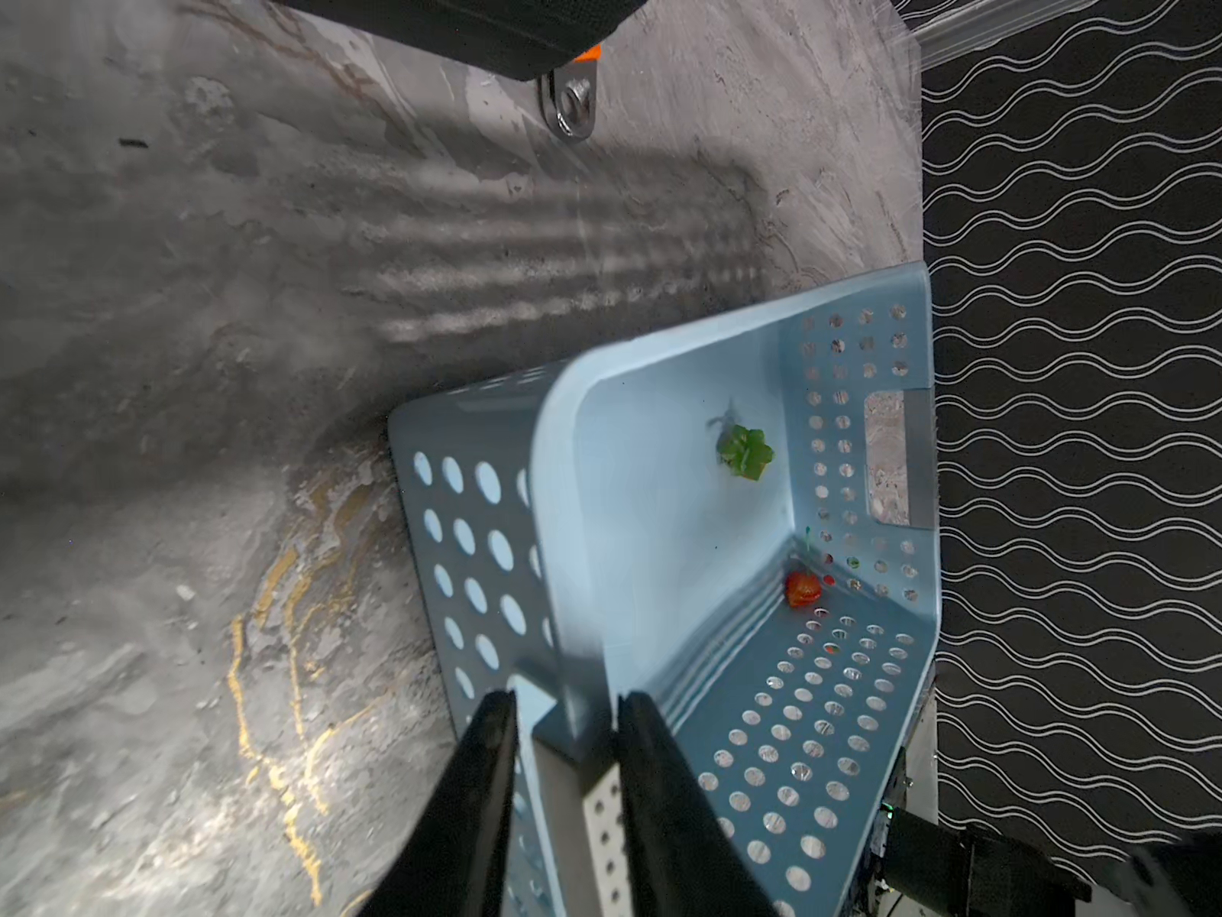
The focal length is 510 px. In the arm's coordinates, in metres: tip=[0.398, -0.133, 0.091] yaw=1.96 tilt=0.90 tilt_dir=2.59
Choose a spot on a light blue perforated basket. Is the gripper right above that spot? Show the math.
Light blue perforated basket: pixel (606, 562)
Where the gripper would land: (564, 725)
Error right in the image ≈ 0.095 m
Error up in the image ≈ 0.004 m
Image right, in the arm's axes = (cos(yaw), sin(yaw)) = (cos(1.96), sin(1.96)) = (-0.379, 0.925)
Image up, in the arm's axes = (-sin(yaw), cos(yaw)) = (-0.925, -0.379)
Move = error right · image right + error up · image up = 0.095 · (-0.379, 0.925) + 0.004 · (-0.925, -0.379) = (-0.040, 0.086) m
Goal = tip + move = (0.398, -0.133) + (-0.040, 0.086) = (0.358, -0.047) m
Length of the move = √((-0.040)² + 0.086²) = 0.095 m
Lined up (within 0.02 m)? 0.095 ≥ 0.02, so no
